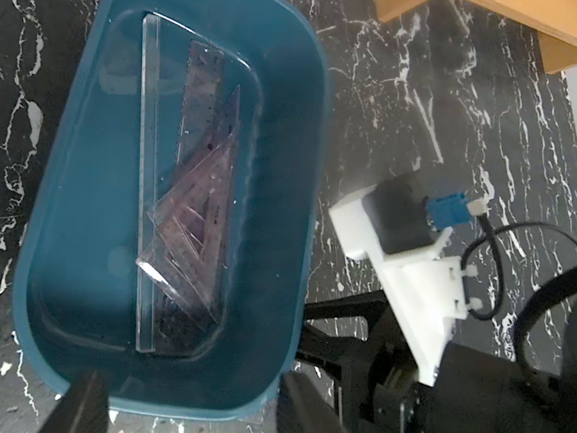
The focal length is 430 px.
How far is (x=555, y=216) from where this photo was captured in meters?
0.66

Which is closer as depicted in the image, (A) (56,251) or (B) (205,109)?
(A) (56,251)

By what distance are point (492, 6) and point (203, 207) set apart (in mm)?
364

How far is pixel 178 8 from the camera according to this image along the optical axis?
0.29 metres

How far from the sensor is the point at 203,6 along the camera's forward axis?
287mm

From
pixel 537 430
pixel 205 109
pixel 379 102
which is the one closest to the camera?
pixel 537 430

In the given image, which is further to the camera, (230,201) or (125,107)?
(230,201)

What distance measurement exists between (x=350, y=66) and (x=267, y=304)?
24.5 centimetres

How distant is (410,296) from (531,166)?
0.47 metres

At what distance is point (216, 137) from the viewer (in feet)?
1.03

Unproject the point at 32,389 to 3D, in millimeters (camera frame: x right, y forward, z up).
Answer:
(-143, 230, -91)

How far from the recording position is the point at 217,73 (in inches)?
12.55

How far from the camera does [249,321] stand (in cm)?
29.5

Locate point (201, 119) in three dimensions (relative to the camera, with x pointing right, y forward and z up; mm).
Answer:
(-66, 308, 68)

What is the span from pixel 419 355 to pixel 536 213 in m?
0.45

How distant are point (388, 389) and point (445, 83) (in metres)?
0.37

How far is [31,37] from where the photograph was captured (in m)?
0.23

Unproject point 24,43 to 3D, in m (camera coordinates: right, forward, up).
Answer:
(-0.163, 0.230, 0.100)

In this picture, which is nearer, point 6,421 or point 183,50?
point 6,421

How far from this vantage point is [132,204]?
270 mm

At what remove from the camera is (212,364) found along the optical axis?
287 millimetres

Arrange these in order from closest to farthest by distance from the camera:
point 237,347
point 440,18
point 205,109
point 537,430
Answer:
point 537,430, point 237,347, point 205,109, point 440,18

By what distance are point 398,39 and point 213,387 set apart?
385 mm
